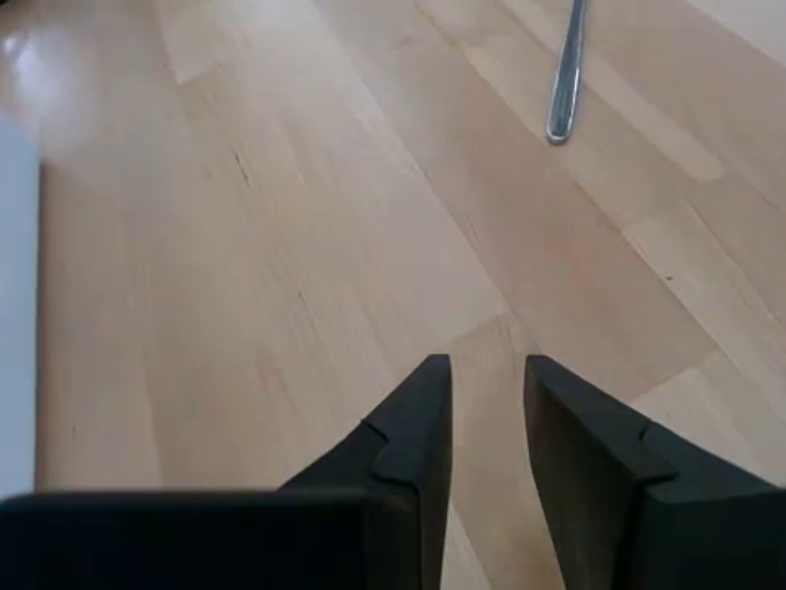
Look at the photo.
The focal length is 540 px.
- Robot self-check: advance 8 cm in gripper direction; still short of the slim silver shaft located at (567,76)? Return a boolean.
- true
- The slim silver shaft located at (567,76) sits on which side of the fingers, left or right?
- right
